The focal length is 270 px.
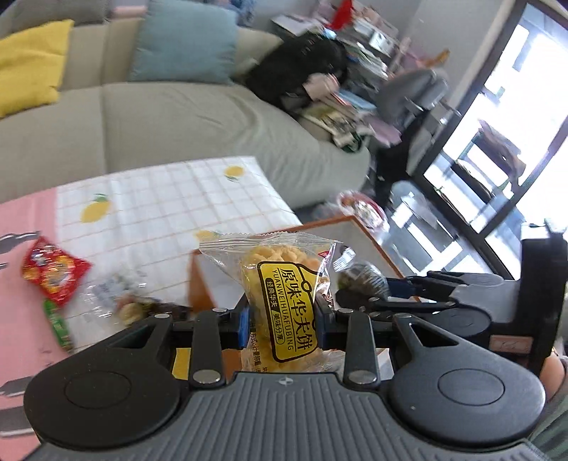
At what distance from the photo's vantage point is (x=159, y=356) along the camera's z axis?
68 millimetres

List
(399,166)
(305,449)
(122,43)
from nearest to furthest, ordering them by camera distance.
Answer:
1. (305,449)
2. (122,43)
3. (399,166)

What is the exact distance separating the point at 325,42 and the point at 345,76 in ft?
0.695

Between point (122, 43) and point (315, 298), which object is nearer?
point (315, 298)

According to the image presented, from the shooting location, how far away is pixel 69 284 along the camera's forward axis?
27.5 centimetres

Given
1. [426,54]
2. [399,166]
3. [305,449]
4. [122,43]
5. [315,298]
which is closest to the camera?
[305,449]

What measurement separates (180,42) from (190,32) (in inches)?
2.59

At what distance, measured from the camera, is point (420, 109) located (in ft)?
3.315

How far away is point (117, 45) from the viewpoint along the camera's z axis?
0.692 meters

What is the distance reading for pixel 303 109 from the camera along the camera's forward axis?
0.991 m

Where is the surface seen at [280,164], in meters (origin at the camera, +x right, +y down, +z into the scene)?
(-0.013, -0.225, 0.804)

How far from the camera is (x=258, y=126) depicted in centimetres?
77.6

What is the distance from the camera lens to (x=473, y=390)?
45mm

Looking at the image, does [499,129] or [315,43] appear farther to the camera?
[499,129]

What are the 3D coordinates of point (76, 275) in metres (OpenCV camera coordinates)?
(-0.301, 0.056, 0.289)

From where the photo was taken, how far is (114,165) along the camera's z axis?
1.623 ft

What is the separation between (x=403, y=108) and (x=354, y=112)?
34.2 centimetres

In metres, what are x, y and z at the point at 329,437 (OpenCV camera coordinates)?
(0.009, 0.040, 0.041)

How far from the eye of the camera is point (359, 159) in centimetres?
102.7

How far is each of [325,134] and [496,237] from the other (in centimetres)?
173.0

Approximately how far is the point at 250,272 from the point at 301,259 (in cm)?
3.0

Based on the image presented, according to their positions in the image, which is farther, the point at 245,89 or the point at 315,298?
the point at 245,89

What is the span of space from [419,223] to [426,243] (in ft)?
0.547
